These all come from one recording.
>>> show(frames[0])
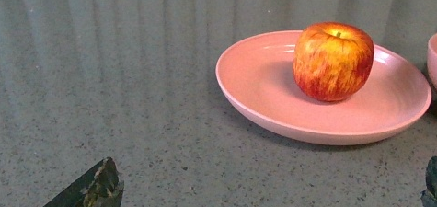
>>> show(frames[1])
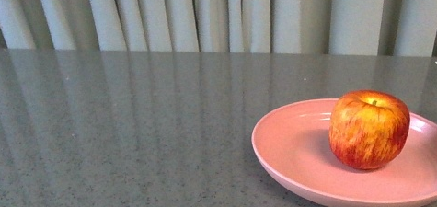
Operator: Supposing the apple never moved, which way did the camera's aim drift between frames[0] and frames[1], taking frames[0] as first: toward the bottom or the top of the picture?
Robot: the top
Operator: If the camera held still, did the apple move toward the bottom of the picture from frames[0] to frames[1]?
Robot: yes
